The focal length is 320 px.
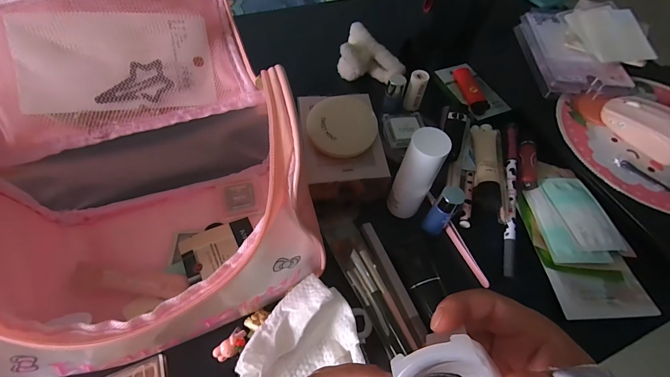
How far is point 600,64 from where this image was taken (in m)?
0.384

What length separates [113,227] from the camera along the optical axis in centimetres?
29.8

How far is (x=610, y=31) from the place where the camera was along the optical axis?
397 mm

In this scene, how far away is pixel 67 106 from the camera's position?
22.2 centimetres

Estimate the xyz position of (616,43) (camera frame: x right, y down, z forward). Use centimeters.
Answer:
(34.7, -17.9, 39.1)

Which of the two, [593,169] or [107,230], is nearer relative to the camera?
[107,230]

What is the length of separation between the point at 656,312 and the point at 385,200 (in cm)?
25.2

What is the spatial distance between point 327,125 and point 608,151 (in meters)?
0.311

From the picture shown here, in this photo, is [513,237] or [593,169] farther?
[593,169]

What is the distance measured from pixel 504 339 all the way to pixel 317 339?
5.08 inches

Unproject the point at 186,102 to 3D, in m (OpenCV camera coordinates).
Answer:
(-0.117, -0.067, 0.249)

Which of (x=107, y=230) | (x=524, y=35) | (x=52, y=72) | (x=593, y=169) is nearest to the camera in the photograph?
(x=52, y=72)

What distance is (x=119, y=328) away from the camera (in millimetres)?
165

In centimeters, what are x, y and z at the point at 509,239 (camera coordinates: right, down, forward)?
(16.8, 4.9, 30.6)

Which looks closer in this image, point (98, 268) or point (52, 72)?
point (52, 72)

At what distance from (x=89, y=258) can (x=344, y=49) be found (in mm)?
355

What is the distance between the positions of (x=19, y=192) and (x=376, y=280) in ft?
0.991

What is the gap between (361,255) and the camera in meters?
0.283

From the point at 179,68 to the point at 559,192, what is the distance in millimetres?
376

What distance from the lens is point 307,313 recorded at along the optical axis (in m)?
0.227

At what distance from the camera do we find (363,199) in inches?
12.81

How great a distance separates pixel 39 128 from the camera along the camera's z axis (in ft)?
0.721

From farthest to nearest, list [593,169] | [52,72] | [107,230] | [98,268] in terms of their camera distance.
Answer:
[593,169] → [107,230] → [98,268] → [52,72]
